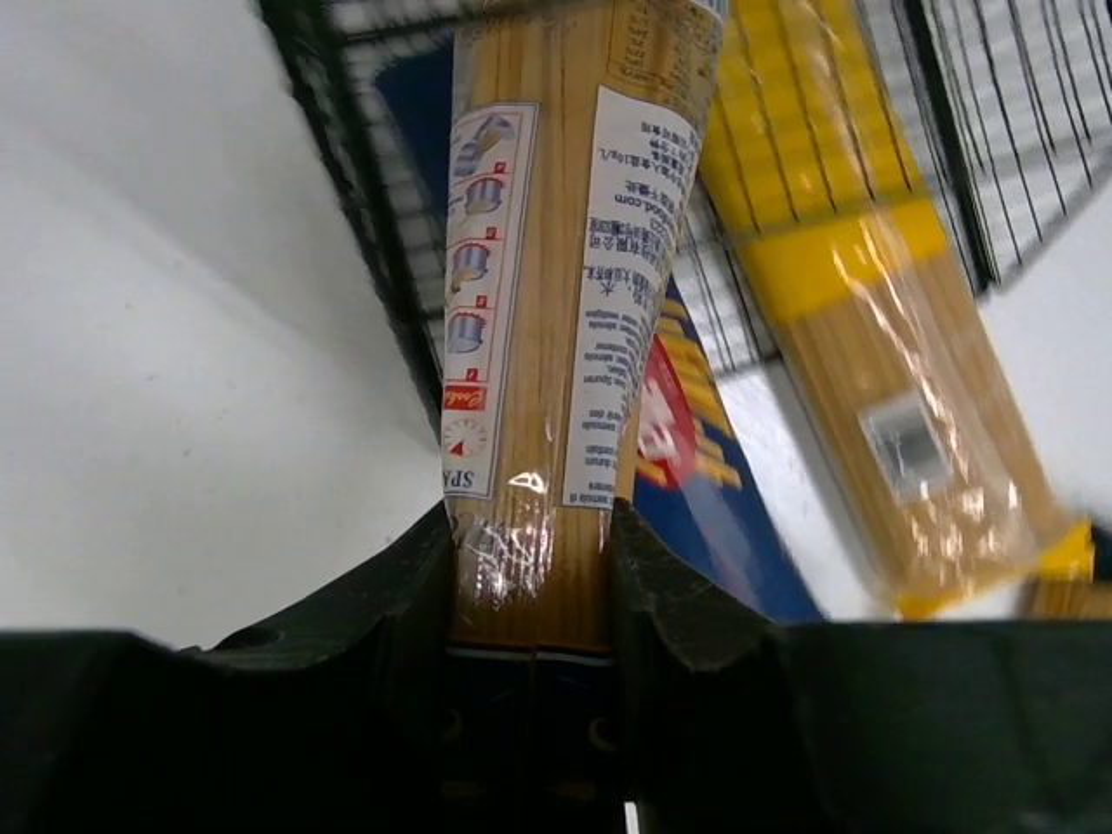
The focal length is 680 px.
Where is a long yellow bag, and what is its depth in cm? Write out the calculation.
Pixel: (855, 273)
Edges: (780, 345), (957, 265)
Apparent size = sqrt((957 - 780)^2 + (345 - 265)^2) = 194 px
Actual size: about 7.8 cm
Depth = focal length * actual size / apparent size = 680 * 7.8 / 194 = 27.3 cm
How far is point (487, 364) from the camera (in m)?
0.131
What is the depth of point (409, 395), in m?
0.275
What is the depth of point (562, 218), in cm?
13.5
